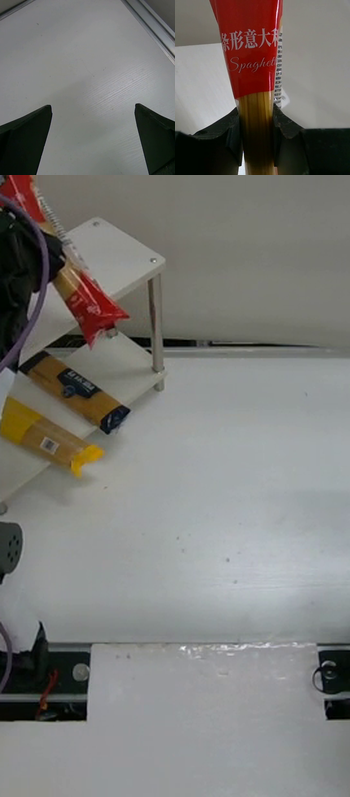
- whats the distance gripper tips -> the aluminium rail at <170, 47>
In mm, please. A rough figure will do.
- about 306 millimeters
